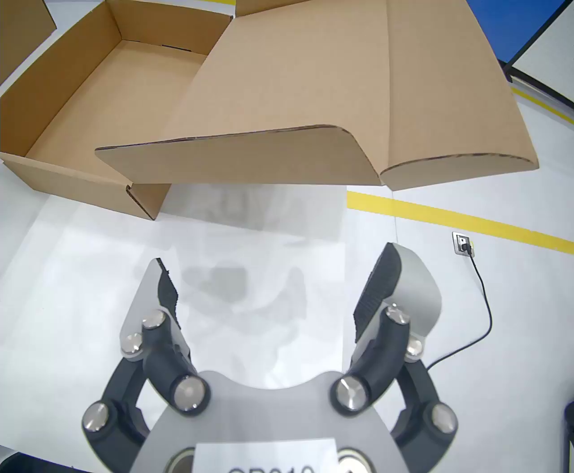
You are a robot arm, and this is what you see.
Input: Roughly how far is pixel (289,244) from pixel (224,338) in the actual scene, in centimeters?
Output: Estimated: 12.5 cm.
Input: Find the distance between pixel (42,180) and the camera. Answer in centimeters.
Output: Depth: 22.1 cm.
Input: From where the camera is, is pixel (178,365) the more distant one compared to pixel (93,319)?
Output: no
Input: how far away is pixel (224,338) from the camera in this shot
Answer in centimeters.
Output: The camera is 22.3 cm from pixel (224,338).
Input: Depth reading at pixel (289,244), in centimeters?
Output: About 26.9 cm from the camera.
